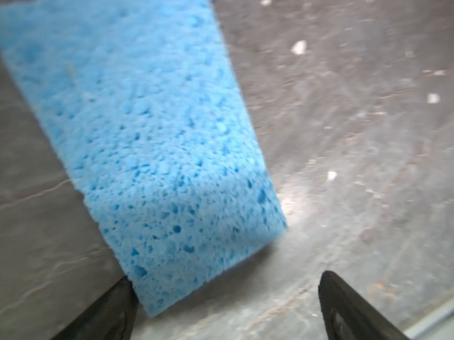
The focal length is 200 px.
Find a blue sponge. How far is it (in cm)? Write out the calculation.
Location: (120, 69)
Opposite edges: (64, 165), (232, 70)
Apparent size = √((232 − 64)² + (165 − 70)²) = 193 px
Real size ≈ 8.4 cm
Depth = focal length × real size / apparent size = 200 × 8.4 / 193 = 8.7 cm
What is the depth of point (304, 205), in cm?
12.1
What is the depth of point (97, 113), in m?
0.08
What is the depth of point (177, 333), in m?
0.11
